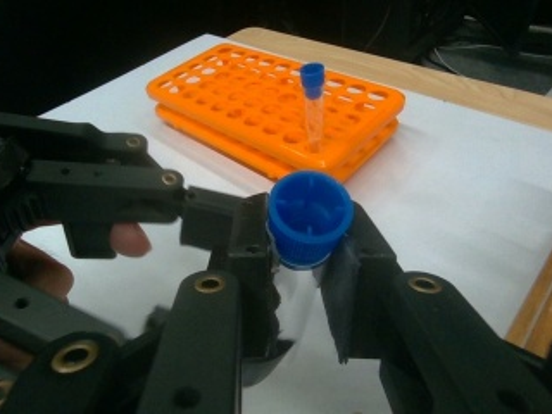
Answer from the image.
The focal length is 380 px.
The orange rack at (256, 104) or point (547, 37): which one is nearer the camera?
the orange rack at (256, 104)

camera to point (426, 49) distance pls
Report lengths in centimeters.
around 174.0 centimetres

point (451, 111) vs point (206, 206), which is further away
point (451, 111)

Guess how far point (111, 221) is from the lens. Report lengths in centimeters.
around 12.7 centimetres

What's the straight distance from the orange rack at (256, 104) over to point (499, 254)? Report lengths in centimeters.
around 23.0 centimetres

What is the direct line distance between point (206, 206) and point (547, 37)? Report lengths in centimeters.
around 218.5 centimetres

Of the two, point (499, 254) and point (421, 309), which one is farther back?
point (499, 254)

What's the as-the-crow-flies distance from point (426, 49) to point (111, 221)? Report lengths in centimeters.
around 192.0 centimetres

